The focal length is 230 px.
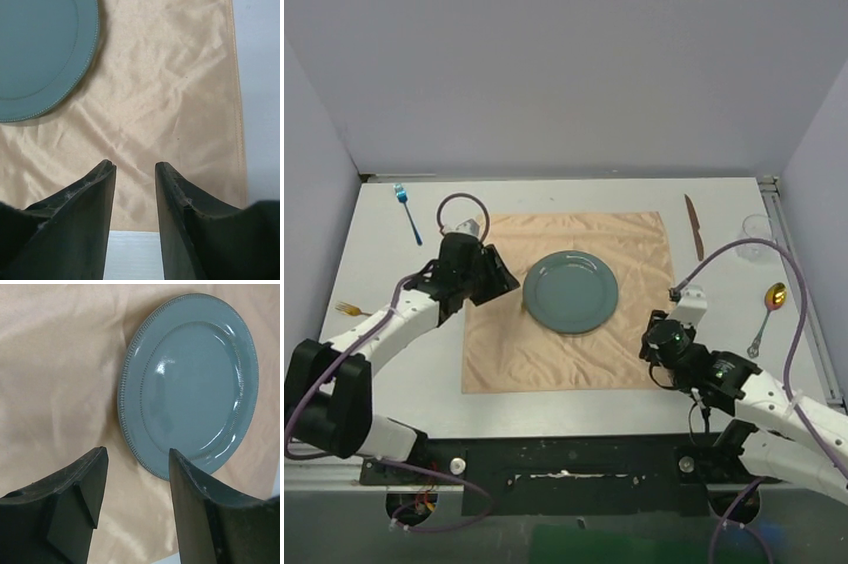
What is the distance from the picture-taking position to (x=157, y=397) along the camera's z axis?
25.3cm

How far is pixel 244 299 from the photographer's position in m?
0.30

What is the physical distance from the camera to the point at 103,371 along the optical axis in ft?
0.73

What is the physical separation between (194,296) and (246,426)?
0.635 feet

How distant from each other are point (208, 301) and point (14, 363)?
206 mm

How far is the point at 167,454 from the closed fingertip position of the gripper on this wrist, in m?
0.13

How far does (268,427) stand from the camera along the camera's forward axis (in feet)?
1.29

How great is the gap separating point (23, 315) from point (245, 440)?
0.34 metres

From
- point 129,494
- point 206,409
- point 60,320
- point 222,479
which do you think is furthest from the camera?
point 222,479

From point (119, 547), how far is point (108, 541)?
20 mm

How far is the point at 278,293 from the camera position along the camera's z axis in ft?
1.10

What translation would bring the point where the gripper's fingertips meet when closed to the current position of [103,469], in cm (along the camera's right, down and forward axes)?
(-2.0, 1.0, -1.1)

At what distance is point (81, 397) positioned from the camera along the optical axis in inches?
8.58

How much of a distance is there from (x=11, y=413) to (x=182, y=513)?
16.8cm

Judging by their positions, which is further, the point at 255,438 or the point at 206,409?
the point at 255,438

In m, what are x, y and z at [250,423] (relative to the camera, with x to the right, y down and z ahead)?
(0.178, -0.001, 0.363)

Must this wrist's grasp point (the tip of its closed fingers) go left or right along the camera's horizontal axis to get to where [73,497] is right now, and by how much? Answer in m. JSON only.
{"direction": "left", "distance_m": 0.022}

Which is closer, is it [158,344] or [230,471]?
[158,344]

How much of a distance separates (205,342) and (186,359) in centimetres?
3.6

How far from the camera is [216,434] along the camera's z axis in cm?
31.4

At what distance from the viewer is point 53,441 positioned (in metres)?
0.21

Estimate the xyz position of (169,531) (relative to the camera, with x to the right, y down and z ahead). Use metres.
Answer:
(0.041, 0.150, 0.316)

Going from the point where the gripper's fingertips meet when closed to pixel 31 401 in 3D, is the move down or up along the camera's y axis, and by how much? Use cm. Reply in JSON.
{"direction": "up", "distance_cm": 3.7}

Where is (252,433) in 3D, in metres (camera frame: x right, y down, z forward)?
(0.185, 0.016, 0.370)

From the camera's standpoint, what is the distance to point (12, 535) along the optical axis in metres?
0.05

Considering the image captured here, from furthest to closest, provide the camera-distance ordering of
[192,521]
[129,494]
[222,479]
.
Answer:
[222,479]
[129,494]
[192,521]

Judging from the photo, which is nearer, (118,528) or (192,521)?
(192,521)
